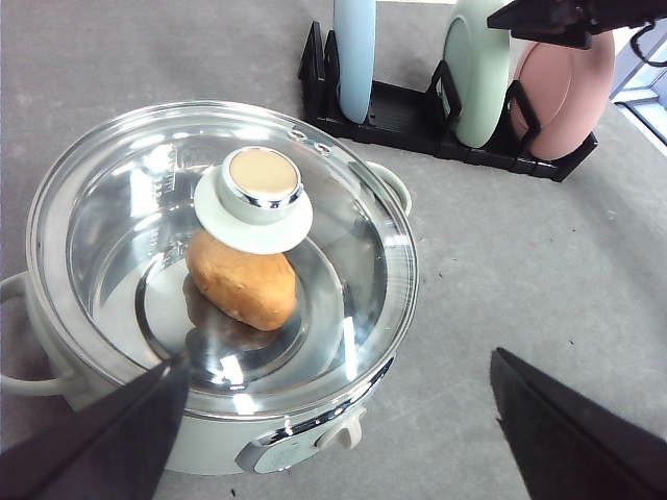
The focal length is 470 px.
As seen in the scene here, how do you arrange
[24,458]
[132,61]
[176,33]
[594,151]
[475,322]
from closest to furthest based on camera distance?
[24,458], [475,322], [132,61], [176,33], [594,151]

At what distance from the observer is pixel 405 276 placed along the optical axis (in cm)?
34.2

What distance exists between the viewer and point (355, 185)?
1.258 feet

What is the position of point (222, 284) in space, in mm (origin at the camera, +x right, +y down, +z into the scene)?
(-89, 25, 338)

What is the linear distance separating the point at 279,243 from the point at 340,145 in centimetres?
13.3

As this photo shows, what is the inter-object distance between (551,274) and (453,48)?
0.317m

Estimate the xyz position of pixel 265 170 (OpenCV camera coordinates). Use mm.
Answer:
(-47, -45, 271)

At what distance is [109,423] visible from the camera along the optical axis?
0.291 ft

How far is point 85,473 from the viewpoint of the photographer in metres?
0.081

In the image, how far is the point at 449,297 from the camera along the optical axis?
20.58 inches

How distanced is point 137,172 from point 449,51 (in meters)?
0.466

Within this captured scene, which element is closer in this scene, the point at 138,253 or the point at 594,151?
the point at 138,253

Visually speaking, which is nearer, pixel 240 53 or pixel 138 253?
pixel 138 253

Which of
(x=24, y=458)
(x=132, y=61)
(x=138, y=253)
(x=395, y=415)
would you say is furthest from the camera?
(x=132, y=61)

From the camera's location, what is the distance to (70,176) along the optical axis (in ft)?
0.968

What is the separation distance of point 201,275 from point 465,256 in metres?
0.334

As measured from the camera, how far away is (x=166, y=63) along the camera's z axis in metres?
0.600

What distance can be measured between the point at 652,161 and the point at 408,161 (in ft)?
1.729

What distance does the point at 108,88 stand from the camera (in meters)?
0.543

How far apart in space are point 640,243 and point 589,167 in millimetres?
155

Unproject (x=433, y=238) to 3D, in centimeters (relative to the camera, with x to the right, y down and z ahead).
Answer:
(10.4, -1.4, 57.0)

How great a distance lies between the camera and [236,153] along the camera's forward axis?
0.273m
